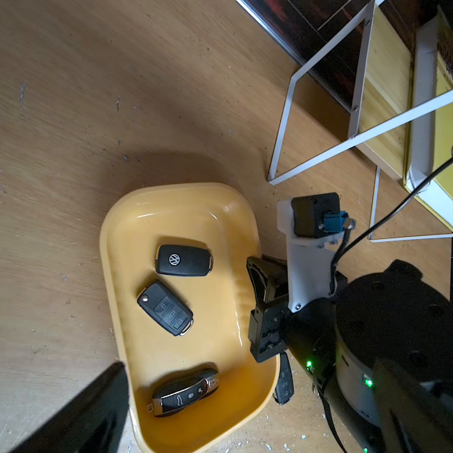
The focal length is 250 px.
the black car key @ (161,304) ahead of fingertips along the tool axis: 6.1 inches.
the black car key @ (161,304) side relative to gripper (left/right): Left.
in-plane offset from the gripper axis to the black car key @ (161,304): Left by 3.8 inches, down by 4.4 inches.
